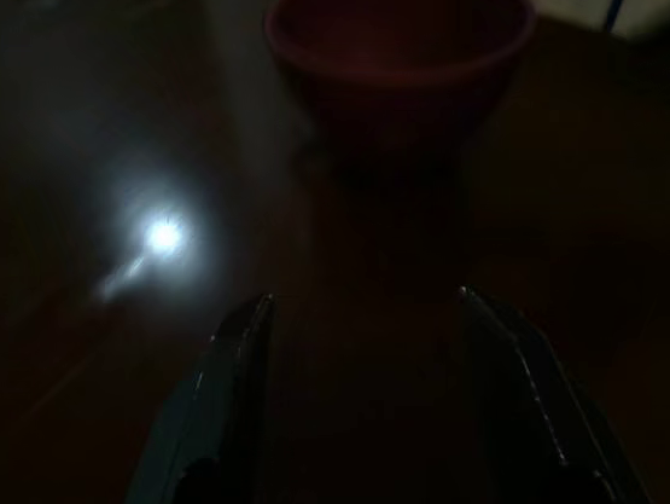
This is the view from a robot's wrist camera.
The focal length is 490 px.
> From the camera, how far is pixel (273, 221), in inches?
That's 7.5 in.
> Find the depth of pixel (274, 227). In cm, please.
About 18.8 cm from the camera.
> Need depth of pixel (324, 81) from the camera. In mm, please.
The depth is 156 mm.
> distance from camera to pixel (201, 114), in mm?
Roughly 241 mm.
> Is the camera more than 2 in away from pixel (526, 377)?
yes
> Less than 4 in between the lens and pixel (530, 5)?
no
